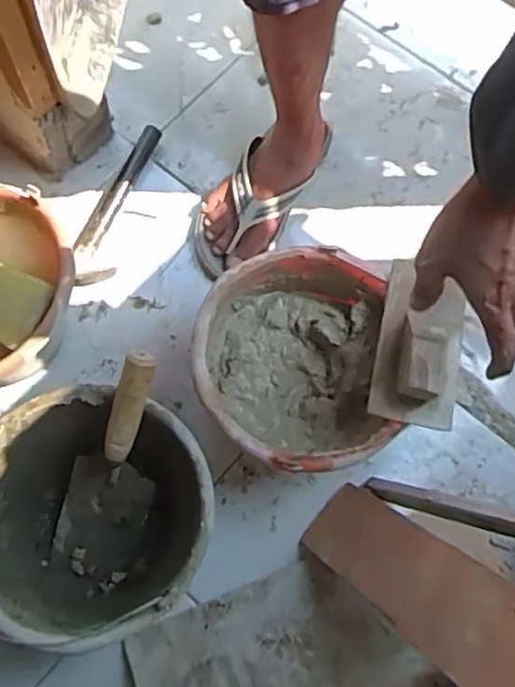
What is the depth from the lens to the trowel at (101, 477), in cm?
73.0
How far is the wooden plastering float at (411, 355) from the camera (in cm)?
66.7
